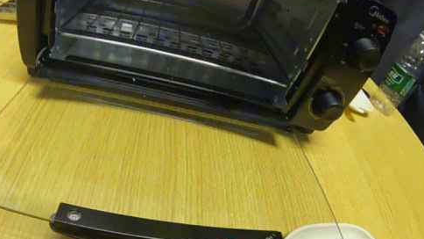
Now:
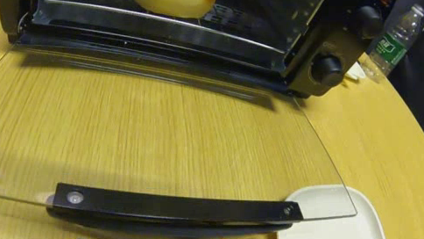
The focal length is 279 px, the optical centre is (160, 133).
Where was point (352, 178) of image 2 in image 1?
[352, 211]
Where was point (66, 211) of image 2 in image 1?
[67, 227]
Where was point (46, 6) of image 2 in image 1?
[63, 41]
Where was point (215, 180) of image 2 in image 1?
[210, 209]
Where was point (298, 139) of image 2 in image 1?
[297, 173]
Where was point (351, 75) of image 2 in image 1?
[358, 108]
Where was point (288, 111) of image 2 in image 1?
[290, 146]
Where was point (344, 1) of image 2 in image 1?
[341, 34]
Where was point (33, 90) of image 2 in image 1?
[48, 119]
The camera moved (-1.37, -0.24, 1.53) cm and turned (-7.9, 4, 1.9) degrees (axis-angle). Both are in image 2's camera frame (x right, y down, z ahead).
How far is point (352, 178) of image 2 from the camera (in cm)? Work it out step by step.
In image 1: (352, 211)
Lens distortion: too large to triangulate
Estimated depth: about 21.7 cm
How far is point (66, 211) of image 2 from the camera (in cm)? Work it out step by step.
In image 1: (67, 227)
Lens distortion: too large to triangulate
Estimated depth: about 12.7 cm
